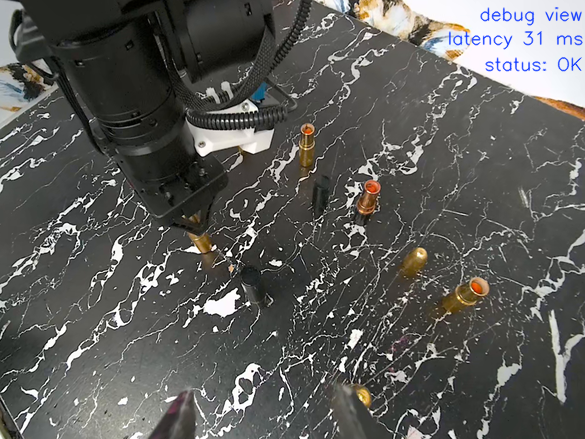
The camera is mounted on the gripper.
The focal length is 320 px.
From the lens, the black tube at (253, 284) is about 0.29m away.
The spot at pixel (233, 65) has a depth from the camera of 0.19m.
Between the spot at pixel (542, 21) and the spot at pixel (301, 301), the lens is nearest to the spot at pixel (301, 301).
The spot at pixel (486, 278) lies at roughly 0.36m from the camera.
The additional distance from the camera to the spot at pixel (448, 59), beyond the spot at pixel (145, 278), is 0.19m.
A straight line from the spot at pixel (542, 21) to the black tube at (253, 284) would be 0.49m long.
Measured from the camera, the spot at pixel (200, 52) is 0.17m away.
